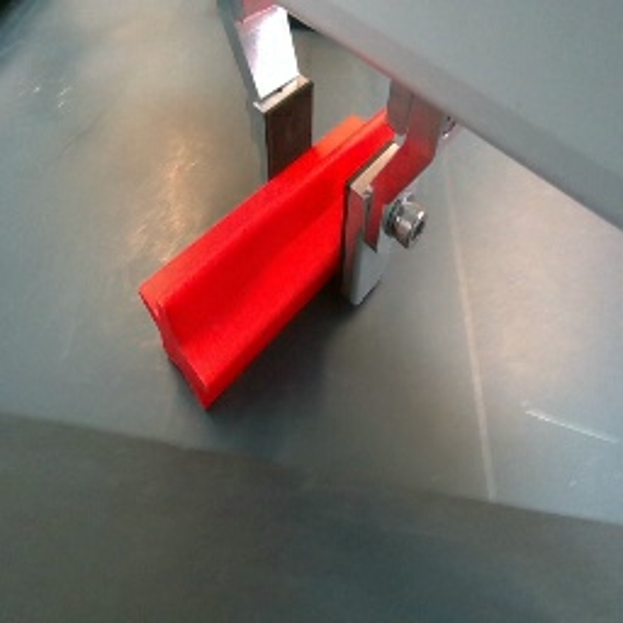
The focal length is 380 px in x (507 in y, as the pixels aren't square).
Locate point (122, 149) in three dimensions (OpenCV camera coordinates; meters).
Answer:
(-0.085, -0.057, 0.176)

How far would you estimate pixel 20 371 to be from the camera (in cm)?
12.5

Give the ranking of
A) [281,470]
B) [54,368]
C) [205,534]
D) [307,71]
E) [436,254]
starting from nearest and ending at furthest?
[205,534] → [281,470] → [54,368] → [436,254] → [307,71]

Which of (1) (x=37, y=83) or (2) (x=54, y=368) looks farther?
(1) (x=37, y=83)

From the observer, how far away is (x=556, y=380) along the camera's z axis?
0.437 ft

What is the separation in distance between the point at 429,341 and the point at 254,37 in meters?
0.097

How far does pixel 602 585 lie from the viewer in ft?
0.267

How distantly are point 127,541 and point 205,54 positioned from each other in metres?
0.203

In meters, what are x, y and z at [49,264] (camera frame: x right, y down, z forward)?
(-0.098, -0.014, 0.145)

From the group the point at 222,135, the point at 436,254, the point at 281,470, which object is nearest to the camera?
the point at 281,470

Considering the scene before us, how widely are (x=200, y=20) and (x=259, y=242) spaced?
0.566ft

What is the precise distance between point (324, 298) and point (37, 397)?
0.326 feet

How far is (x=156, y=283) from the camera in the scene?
0.345 ft

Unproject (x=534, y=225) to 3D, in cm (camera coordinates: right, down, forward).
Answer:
(10.2, -2.9, 16.8)

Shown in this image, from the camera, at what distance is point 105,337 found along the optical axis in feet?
0.433

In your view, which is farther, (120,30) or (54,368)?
(120,30)

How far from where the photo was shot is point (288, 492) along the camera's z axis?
3.74 inches

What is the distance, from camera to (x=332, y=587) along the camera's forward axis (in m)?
0.070

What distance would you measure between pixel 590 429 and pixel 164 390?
14.2 centimetres

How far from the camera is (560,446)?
123 mm

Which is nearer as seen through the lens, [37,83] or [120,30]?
[37,83]

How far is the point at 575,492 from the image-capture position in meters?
0.116

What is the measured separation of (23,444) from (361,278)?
0.103m
